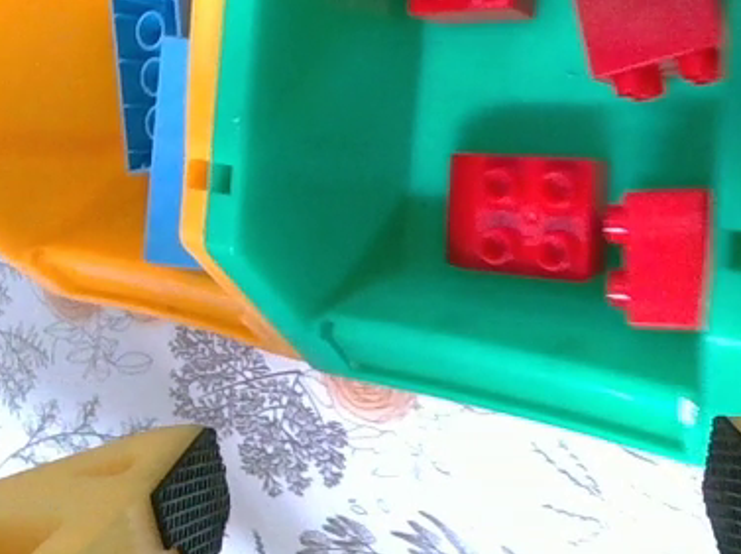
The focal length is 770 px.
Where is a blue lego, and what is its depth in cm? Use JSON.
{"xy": [164, 248], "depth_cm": 21.1}
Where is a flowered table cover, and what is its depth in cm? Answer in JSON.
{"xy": [396, 513], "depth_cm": 24.8}
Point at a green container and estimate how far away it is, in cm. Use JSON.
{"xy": [352, 97], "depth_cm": 20.6}
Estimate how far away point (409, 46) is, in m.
0.230
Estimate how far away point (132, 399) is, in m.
0.302
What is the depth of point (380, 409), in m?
0.251
